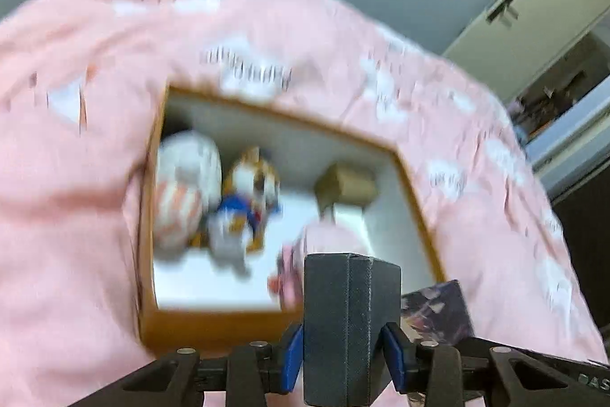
- From the camera's point of view, which is nearer: the dark grey box near [348, 327] or the orange storage box near [211, 325]?
= dark grey box
- Can you estimate how wide the small brown box near [348, 185] actually is (m)? Just the number.
= 0.059
- Order the pink pouch and the small brown box near [348, 185] by distance to the camera: which is closest?
= pink pouch
- Depth comparison between the striped plush near [184, 198] and the dog plush near [247, 202]: which is farther?
= dog plush
- Length of the small brown box near [348, 185] (m)? Just the number.
= 0.087
